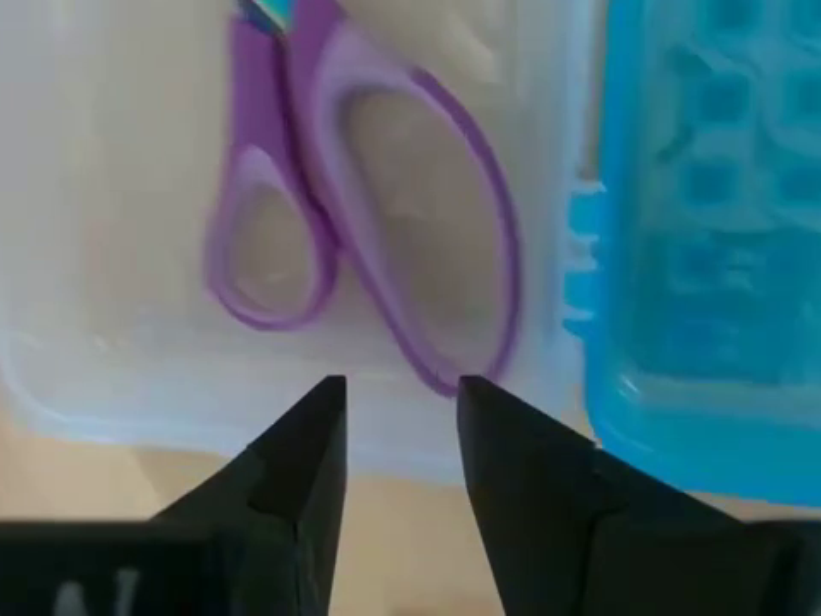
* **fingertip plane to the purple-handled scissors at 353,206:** 4.0cm
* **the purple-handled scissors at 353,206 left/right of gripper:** Left
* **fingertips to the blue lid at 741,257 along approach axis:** 2.2cm
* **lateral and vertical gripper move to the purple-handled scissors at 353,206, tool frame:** Left by 1.1cm; up by 3.1cm
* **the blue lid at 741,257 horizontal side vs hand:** Right
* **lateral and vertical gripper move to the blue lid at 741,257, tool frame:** Right by 7.5cm; up by 2.3cm
